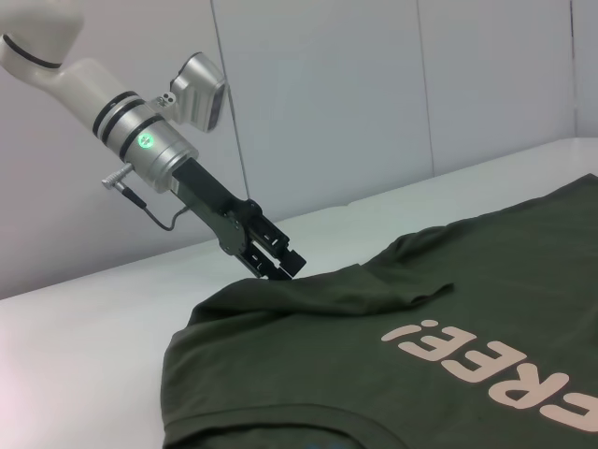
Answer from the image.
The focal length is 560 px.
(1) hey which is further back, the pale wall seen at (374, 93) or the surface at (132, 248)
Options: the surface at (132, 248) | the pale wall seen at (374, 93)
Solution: the pale wall seen at (374, 93)
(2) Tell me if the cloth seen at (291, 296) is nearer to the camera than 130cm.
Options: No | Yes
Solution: Yes
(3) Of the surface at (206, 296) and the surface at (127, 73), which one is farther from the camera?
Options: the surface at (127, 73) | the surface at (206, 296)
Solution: the surface at (127, 73)
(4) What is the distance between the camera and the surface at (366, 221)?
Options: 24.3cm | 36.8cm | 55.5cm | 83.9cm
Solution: 83.9cm
